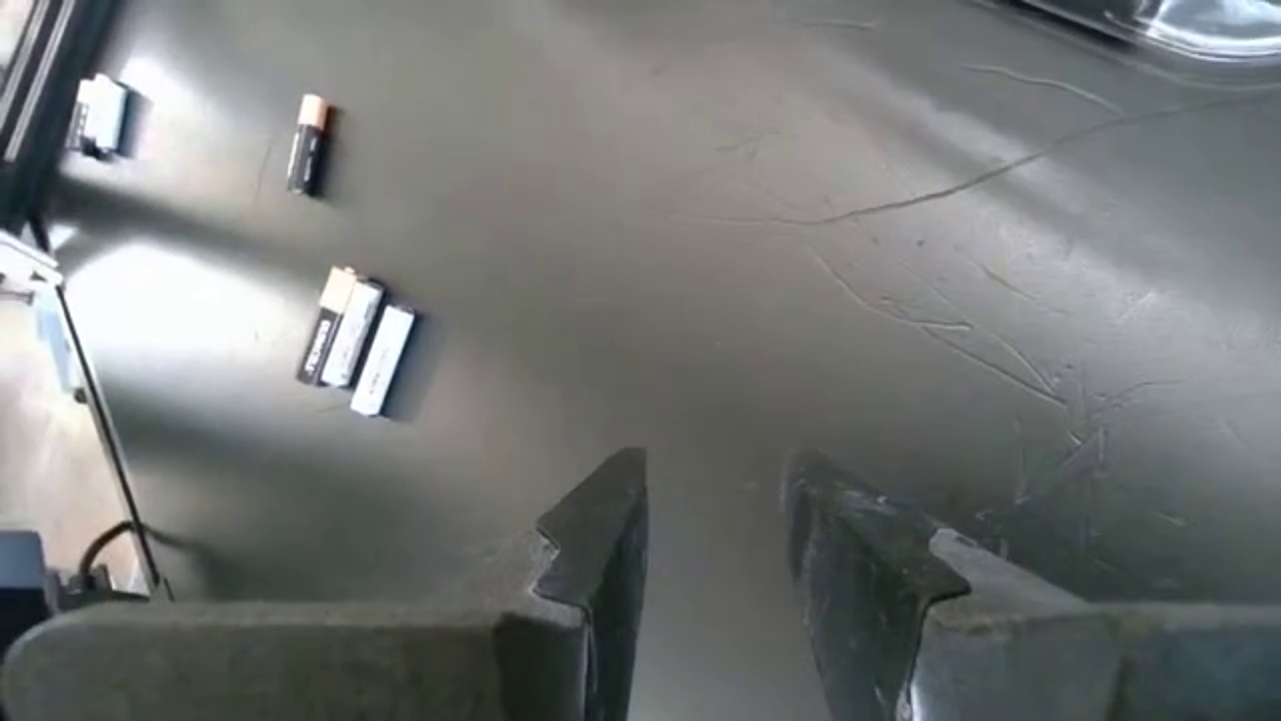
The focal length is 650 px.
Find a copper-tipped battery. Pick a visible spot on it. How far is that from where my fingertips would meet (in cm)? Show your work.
Where the fingertips would meet: at (705, 475), depth: about 10.9 cm
Copper-tipped battery: at (313, 113), depth: about 28.5 cm
Forward = object depth - fingertip depth = 28.5 - 10.9 = 17.6 cm
Right of the fingertips: about -15.6 cm
Down from the fingertips: about -13.0 cm
Total distance = sqrt(forward^2 + right^2 + down^2) = sqrt(17.6^2 + (-15.6)^2 + (-13.0)^2) = 26.9 cm
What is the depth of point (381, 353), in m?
0.241
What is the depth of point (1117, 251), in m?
0.132
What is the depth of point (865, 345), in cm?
15.6
